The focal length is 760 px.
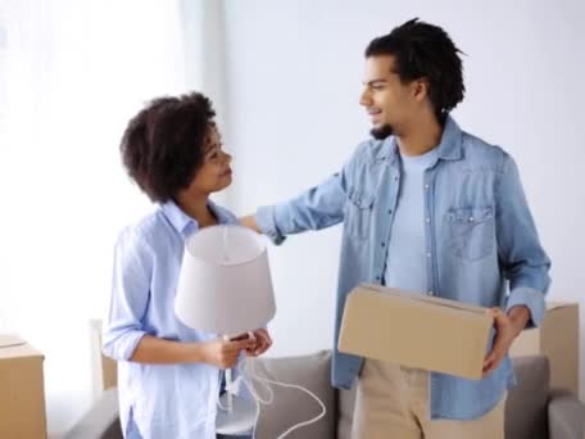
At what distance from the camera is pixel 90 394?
254 cm

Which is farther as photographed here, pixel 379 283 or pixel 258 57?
pixel 258 57

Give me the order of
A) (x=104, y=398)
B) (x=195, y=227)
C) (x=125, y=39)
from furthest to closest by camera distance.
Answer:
(x=125, y=39) → (x=104, y=398) → (x=195, y=227)

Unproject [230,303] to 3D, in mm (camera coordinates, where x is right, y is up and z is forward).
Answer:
(-100, -135, 1227)

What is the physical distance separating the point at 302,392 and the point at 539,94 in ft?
4.15

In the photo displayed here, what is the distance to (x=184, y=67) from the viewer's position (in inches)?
114

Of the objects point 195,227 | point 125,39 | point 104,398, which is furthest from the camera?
point 125,39

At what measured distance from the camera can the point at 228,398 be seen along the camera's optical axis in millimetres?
1403

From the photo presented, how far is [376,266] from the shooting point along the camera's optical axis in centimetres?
156

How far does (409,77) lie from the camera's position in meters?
1.57

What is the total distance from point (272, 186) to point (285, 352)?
67 centimetres

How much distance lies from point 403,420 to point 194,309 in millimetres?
538

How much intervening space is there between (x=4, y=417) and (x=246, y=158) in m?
1.67

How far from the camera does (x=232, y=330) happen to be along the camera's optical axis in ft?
4.10

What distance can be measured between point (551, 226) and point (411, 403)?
132 centimetres

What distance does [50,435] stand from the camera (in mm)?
2509

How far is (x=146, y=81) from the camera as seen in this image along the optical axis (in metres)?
2.75

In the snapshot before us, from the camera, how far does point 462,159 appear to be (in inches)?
60.6

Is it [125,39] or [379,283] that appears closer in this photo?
[379,283]

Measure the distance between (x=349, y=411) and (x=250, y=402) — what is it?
0.97 m

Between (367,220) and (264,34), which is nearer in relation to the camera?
(367,220)

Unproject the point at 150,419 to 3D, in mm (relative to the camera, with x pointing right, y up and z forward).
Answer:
(-254, -358, 1373)

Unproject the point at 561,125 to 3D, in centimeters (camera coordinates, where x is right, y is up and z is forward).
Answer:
(90, 32, 255)
